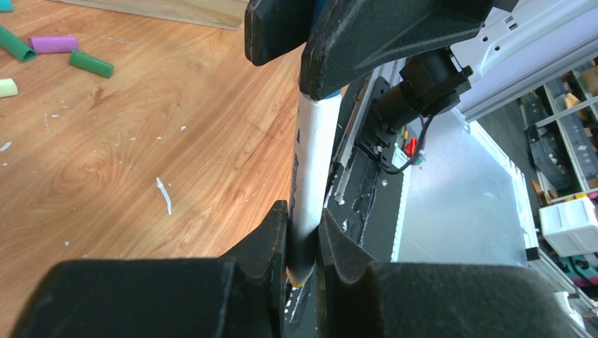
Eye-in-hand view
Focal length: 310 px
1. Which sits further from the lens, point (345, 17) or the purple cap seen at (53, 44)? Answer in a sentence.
Out of the purple cap seen at (53, 44) and point (345, 17), the one further from the camera is the purple cap seen at (53, 44).
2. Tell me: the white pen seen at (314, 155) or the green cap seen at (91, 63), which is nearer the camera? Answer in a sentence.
In the comparison between the white pen seen at (314, 155) and the green cap seen at (91, 63), the closer to the camera is the white pen.
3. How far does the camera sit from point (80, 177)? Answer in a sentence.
In this image, the depth of point (80, 177) is roughly 22.4cm.
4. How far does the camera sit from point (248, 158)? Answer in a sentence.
Point (248, 158) is at a depth of 32.3cm.
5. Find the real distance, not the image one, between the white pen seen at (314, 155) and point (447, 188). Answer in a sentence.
A straight line from the white pen seen at (314, 155) to point (447, 188) would be 53.2cm long.
